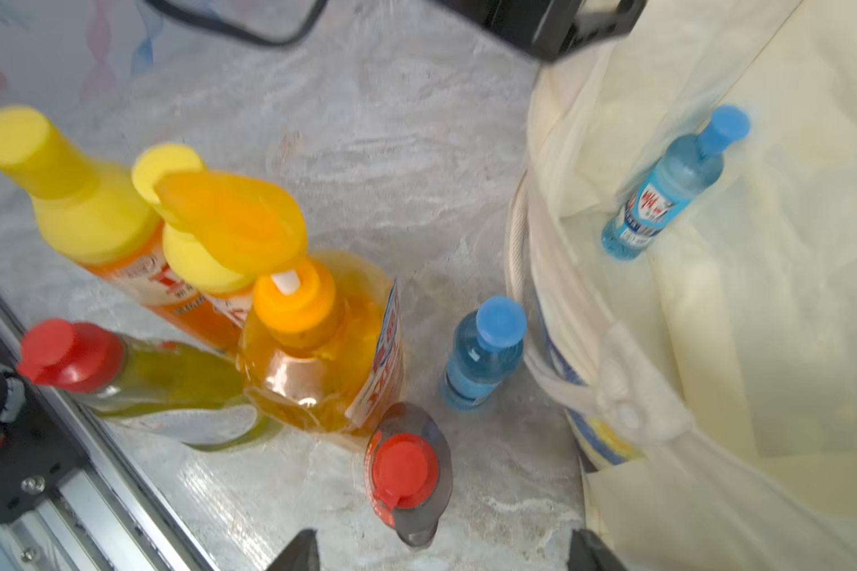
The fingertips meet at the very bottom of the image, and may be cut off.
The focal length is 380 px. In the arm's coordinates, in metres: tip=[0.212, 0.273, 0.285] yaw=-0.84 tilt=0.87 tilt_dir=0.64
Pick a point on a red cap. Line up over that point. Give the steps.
Red cap: at (407, 471)
Going straight down, the gripper lands at: (434, 527)
Gap right in the picture: about -0.015 m
Gap up in the picture: about 0.023 m
Picture right, in the arm's axes = (cos(yaw), sin(yaw)) = (cos(-0.84), sin(-0.84)) = (0.667, -0.745)
Picture up, in the arm's axes = (-sin(yaw), cos(yaw)) = (0.745, 0.667)
Move = gap right * picture right + gap up * picture up = -0.015 * (0.667, -0.745) + 0.023 * (0.745, 0.667) = (0.007, 0.027) m
Target = tip + move = (0.212, 0.273) + (0.007, 0.027) = (0.219, 0.300) m
Distance to move = sqrt(0.007^2 + 0.027^2) = 0.028 m
Lined up before moving (within 0.02 m)? 0.028 >= 0.02, so no
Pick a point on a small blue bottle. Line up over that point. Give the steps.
Small blue bottle: at (674, 184)
Going straight down, the gripper lands at: (434, 527)
Gap right in the picture: about 0.210 m
Gap up in the picture: about 0.259 m
Picture right, in the arm's axes = (cos(yaw), sin(yaw)) = (cos(-0.84), sin(-0.84)) = (0.667, -0.745)
Picture up, in the arm's axes = (-sin(yaw), cos(yaw)) = (0.745, 0.667)
Move = gap right * picture right + gap up * picture up = 0.210 * (0.667, -0.745) + 0.259 * (0.745, 0.667) = (0.333, 0.016) m
Target = tip + move = (0.212, 0.273) + (0.333, 0.016) = (0.545, 0.289) m
Distance to move = sqrt(0.333^2 + 0.016^2) = 0.333 m
Lined up before moving (within 0.02 m)? 0.333 >= 0.02, so no
